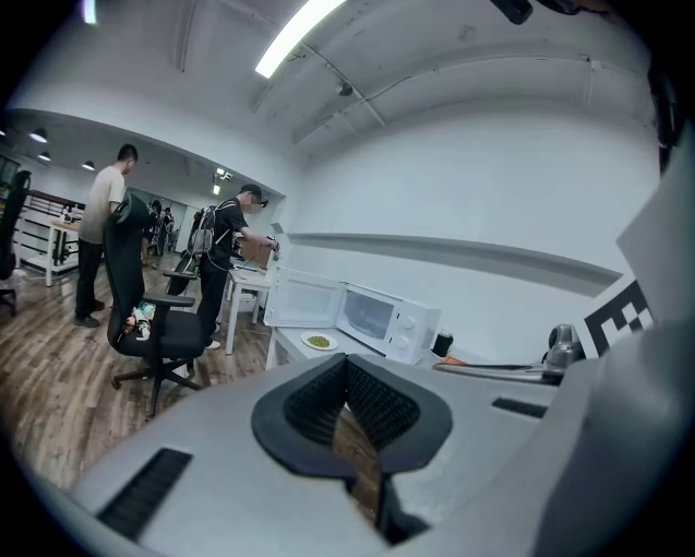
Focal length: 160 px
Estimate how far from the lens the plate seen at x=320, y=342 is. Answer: 0.63 metres.
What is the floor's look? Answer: brown wood-look planks
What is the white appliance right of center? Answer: a microwave with its door open
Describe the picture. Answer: A fisheye view past a black gripper shows an open white microwave beside a plate of green food, with an office chair and people standing in a workshop-like room.
